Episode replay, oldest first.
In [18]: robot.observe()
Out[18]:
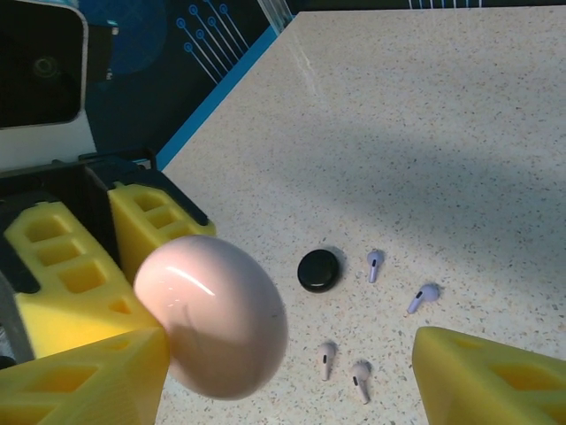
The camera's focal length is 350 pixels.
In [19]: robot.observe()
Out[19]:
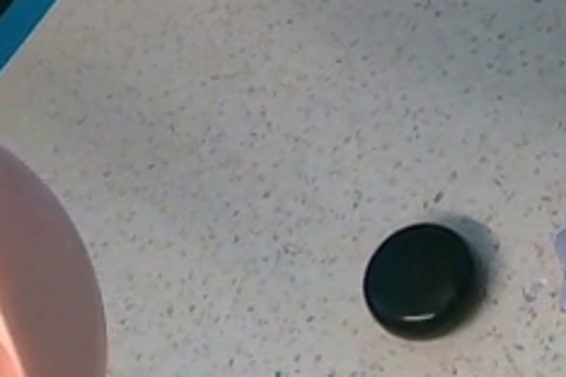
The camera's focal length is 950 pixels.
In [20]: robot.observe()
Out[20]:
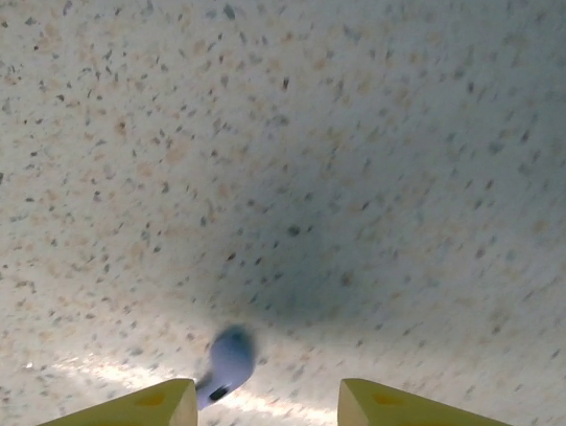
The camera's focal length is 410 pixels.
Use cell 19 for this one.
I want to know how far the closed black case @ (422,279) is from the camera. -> 377 millimetres
